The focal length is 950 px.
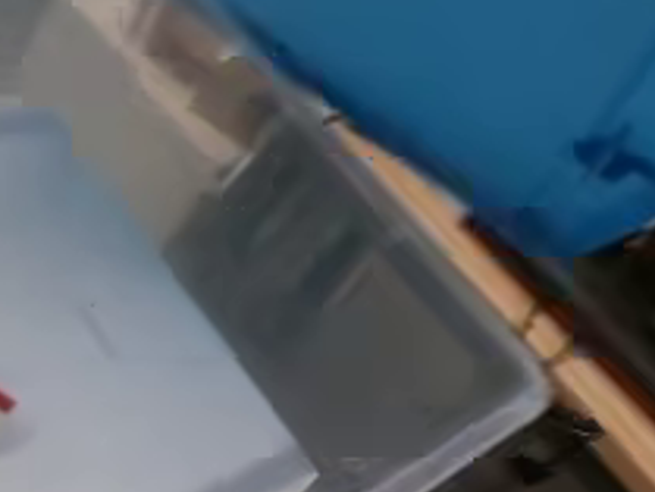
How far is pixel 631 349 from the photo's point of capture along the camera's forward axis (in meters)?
0.946

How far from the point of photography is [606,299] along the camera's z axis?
0.984 meters

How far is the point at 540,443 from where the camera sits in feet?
3.073

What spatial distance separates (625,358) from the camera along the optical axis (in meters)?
0.936

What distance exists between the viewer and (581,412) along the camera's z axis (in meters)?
0.900
